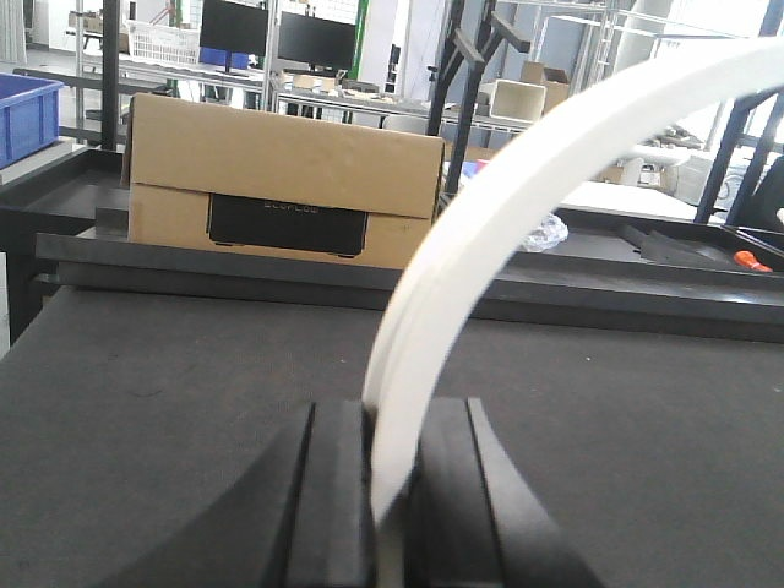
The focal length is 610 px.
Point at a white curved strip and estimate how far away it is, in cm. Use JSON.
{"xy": [490, 208], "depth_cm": 8.5}
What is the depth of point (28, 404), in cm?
63.8
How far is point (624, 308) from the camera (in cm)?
104.4
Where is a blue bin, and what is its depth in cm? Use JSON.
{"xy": [25, 116], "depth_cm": 142.4}
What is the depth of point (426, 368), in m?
0.087
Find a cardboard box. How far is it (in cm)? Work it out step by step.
Pixel: (283, 185)
Edges: (130, 167), (437, 205)
Apparent span = sqrt((437 - 130)^2 + (205 - 167)^2) = 309 px
Actual span: about 45.2 cm
Depth = focal length * actual span / apparent span = 610 * 45.2 / 309 = 89.2 cm
